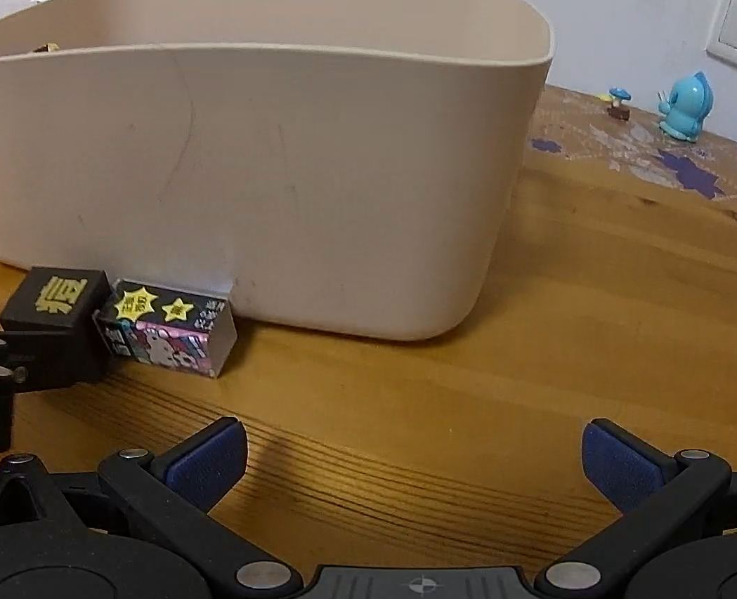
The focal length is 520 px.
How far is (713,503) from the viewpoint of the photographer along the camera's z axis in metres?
0.071

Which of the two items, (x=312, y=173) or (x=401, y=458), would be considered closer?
(x=312, y=173)

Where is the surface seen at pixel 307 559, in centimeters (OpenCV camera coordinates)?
(-2.0, 7.8, 14.6)

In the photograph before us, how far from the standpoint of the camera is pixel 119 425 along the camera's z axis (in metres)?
0.177

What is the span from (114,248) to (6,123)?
69mm

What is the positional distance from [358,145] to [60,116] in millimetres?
106

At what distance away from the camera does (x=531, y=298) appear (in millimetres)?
242

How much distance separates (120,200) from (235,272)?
0.167 ft

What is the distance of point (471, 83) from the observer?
12.9 centimetres

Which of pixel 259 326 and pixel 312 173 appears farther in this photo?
pixel 259 326

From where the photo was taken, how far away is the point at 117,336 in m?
0.190

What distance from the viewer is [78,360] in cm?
17.6

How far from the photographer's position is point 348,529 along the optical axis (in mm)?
154

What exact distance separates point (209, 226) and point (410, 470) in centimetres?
10.8

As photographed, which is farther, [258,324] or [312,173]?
[258,324]

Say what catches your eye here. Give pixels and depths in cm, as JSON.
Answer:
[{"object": "blue figurine", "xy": [686, 108], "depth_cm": 41.6}]

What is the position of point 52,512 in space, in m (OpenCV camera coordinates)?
(-0.050, 0.033, 0.067)

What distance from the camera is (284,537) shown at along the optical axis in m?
0.151
